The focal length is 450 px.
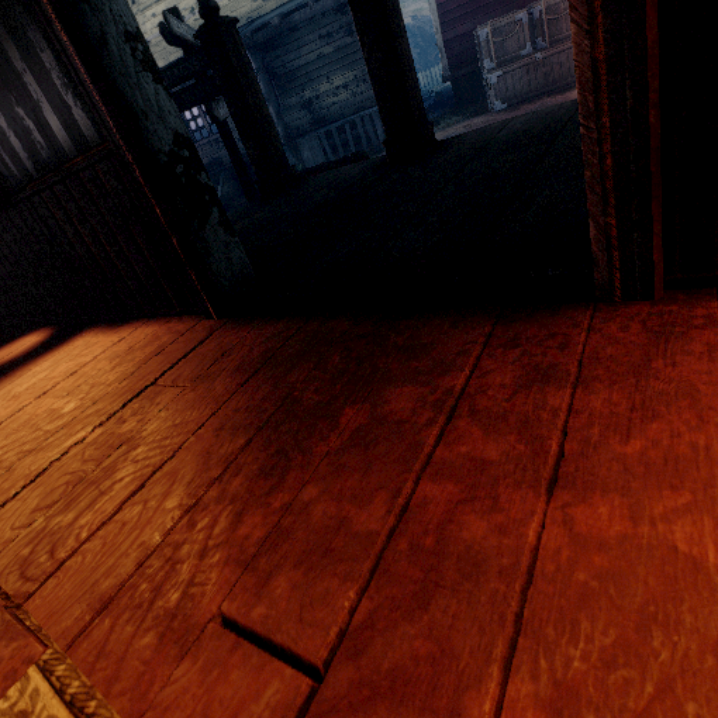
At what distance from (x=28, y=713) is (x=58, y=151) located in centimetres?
225

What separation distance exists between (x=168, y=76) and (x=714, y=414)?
24.8 feet

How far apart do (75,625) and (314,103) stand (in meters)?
15.0

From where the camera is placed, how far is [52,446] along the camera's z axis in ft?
5.05

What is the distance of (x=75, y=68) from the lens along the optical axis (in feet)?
5.11

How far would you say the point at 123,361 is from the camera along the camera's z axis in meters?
2.03

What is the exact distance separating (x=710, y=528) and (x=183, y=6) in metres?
16.6

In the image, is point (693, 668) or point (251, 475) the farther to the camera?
point (251, 475)

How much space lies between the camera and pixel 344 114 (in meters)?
13.4

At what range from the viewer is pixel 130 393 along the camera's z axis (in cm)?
170

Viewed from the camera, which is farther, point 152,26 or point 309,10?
point 152,26

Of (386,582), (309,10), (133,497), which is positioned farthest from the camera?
(309,10)

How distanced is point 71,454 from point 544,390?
1453mm

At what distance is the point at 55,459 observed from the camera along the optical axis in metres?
1.46

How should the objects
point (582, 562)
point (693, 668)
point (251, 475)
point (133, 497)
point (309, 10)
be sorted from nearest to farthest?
point (693, 668), point (582, 562), point (251, 475), point (133, 497), point (309, 10)

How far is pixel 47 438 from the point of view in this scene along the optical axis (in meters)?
1.61

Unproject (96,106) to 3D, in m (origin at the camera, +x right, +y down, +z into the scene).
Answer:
(-1.01, -0.97, 1.62)

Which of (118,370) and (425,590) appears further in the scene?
(118,370)

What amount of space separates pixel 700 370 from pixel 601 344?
19cm

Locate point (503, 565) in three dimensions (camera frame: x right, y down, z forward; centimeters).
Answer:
(22, 31, 72)

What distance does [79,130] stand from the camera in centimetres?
188

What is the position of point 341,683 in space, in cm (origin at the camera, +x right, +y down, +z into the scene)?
(-3, 45, 65)

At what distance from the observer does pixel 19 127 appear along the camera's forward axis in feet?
6.79
